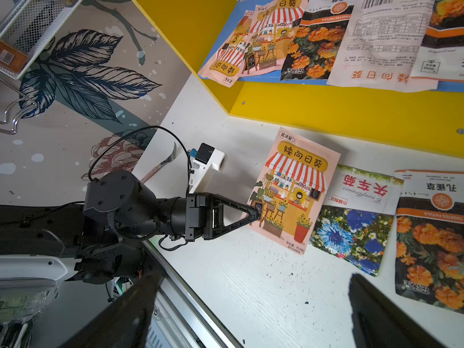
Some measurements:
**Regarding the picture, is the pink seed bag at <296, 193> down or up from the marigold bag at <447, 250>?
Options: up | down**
up

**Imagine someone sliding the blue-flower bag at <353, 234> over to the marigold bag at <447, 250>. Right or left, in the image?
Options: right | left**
right

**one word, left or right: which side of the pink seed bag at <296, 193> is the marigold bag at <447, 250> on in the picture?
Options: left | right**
right

